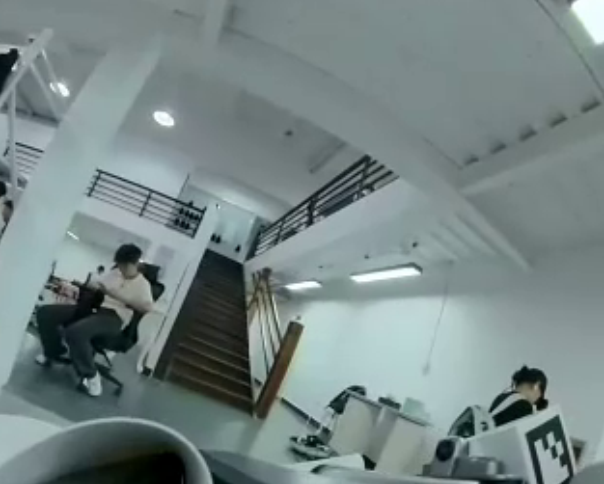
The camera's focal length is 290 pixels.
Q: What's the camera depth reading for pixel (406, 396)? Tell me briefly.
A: 3.24 meters.
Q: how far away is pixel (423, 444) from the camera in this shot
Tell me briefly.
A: Depth: 2.44 meters.
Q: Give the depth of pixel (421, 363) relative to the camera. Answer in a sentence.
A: The camera is 3.36 meters from pixel (421, 363).
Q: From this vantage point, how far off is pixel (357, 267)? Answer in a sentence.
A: Its depth is about 4.85 meters.
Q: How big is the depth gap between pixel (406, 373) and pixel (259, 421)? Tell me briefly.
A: About 0.55 meters further away.
